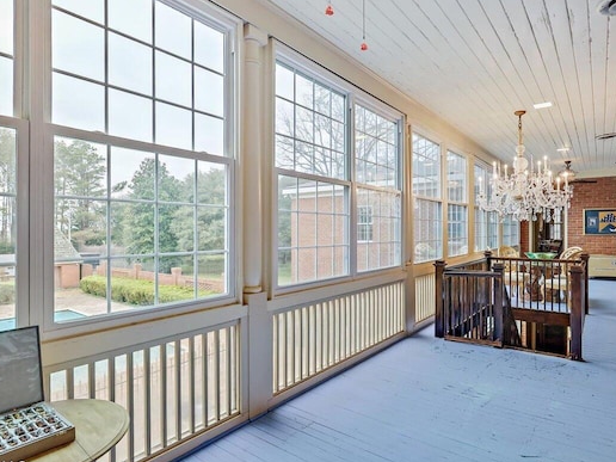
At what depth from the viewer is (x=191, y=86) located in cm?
250

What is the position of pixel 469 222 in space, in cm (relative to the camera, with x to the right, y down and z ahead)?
(293, -15, 713)

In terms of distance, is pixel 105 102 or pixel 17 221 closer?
pixel 17 221

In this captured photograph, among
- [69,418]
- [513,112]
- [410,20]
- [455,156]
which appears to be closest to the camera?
[69,418]

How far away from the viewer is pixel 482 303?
15.4 feet

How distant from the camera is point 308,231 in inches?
134

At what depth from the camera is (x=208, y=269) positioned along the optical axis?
8.46 ft

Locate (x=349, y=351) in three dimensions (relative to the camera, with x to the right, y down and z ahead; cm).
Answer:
(40, 118, 383)

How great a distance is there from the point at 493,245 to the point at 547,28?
647 cm

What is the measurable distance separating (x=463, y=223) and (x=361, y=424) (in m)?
5.19

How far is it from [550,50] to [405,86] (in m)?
1.41

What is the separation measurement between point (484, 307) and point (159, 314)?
12.8ft

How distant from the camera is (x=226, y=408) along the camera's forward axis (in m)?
2.64

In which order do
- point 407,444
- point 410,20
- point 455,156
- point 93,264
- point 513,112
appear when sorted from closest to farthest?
1. point 93,264
2. point 407,444
3. point 410,20
4. point 513,112
5. point 455,156

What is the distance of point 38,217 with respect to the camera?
1.76m

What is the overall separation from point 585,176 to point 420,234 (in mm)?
8316

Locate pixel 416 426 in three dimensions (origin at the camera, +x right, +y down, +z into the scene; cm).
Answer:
(73, 132, 264)

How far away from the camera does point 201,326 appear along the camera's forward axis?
244 centimetres

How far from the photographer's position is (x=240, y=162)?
8.92ft

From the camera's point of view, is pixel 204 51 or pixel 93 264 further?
pixel 204 51

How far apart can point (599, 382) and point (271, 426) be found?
2877 millimetres

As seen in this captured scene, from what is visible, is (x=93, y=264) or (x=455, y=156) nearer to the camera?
(x=93, y=264)

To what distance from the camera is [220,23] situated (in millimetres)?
2597
